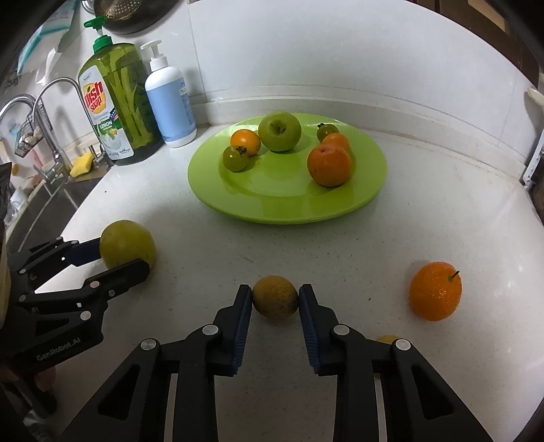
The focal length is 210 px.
Tell me the width of the speckled fruit in the real world. [centimeters] -> Close to 2.8 cm.
How far is the speckled fruit from me, looking through this camera in centimeters? -> Around 11.3 cm.
Can you tell how far the bench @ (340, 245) is from the camera in centimeters? -> 16.2 cm, roughly.
